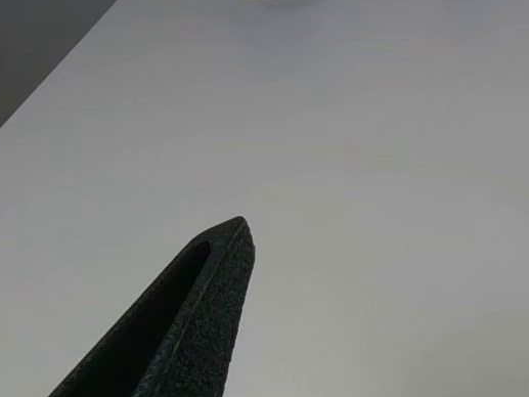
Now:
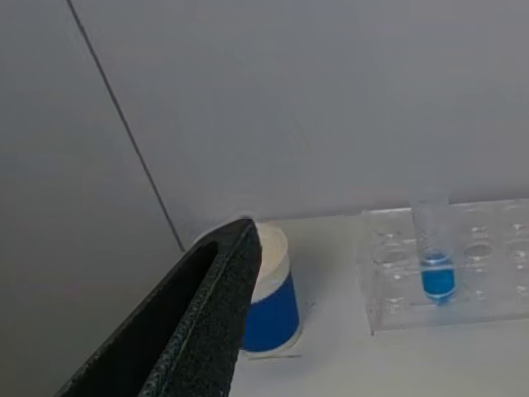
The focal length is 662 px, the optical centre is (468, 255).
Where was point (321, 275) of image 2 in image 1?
out of view
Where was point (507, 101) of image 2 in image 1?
out of view
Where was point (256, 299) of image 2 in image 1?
out of view
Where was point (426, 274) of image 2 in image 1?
out of view
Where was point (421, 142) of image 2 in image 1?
out of view
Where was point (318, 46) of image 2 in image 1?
out of view
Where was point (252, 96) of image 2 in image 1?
out of view
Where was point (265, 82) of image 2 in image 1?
out of view
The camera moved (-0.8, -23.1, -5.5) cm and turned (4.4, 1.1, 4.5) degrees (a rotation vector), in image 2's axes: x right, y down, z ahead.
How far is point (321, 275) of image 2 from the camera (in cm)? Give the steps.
Match in image 1: out of view, so can't triangulate
Depth ~ 63.0 cm
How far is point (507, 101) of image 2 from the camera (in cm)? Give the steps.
Match in image 1: out of view, so can't triangulate
Depth ~ 64.2 cm
